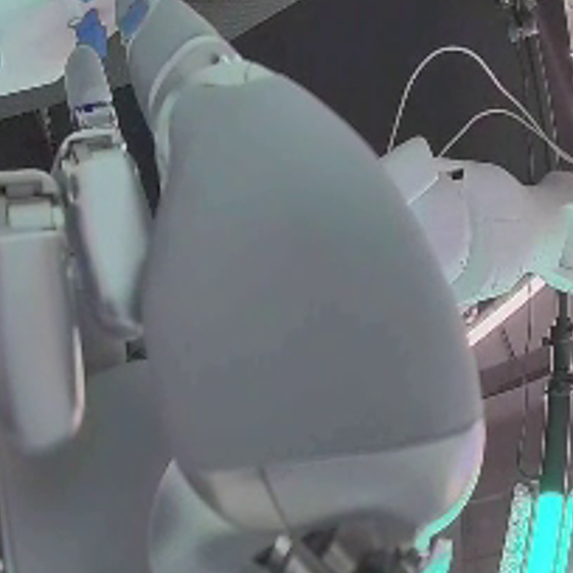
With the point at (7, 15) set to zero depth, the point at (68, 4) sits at 1.2 in.
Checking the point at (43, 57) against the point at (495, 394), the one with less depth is the point at (43, 57).
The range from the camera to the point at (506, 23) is 22.4 in.
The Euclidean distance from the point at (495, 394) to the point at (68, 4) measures 138.7 in.
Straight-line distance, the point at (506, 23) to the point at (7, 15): 29.4 in.
